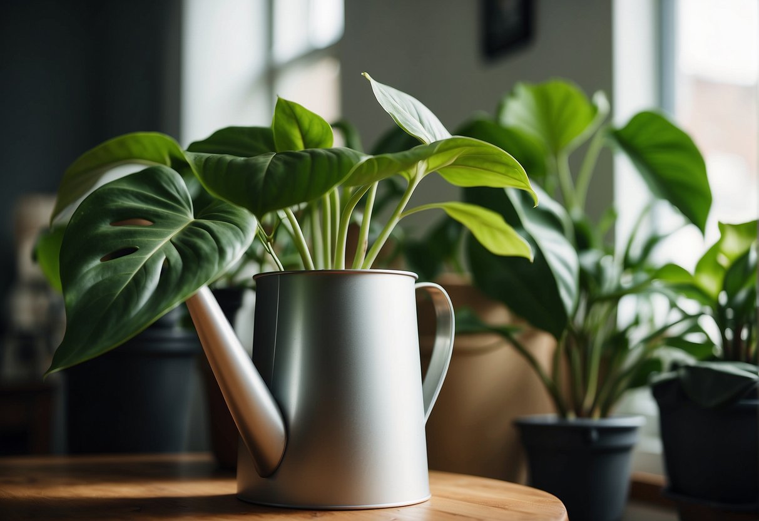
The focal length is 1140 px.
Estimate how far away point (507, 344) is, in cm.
143.9
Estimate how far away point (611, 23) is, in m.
1.672
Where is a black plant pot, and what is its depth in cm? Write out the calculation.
Pixel: (134, 393)
Edges: (69, 451), (196, 335)
Span in the image = sqrt((196 - 69)^2 + (451 - 335)^2) = 172 px
True span ≈ 20.9 cm
Distance from the camera = focal length * true span / span in the image = 1140 * 20.9 / 172 = 138.5 cm
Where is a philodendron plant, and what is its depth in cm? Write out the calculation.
Pixel: (241, 207)
Edges: (63, 257), (503, 150)
Span in the image = sqrt((503 - 63)^2 + (257 - 150)^2) = 453 px
True span ≈ 35.0 cm
Distance from the camera = focal length * true span / span in the image = 1140 * 35.0 / 453 = 88.1 cm
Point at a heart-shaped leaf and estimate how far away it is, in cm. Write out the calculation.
Pixel: (139, 257)
Edges: (48, 370), (223, 201)
Span in the image = sqrt((223 - 48)^2 + (370 - 201)^2) = 243 px
True span ≈ 17.7 cm
Distance from the camera = focal length * true span / span in the image = 1140 * 17.7 / 243 = 83.0 cm
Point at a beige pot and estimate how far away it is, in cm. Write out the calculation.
Pixel: (483, 392)
Edges: (478, 291), (485, 476)
Span in the image = sqrt((485 - 478)^2 + (476 - 291)^2) = 185 px
True span ≈ 22.9 cm
Distance from the camera = focal length * true span / span in the image = 1140 * 22.9 / 185 = 141.1 cm
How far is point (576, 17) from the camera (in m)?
1.741
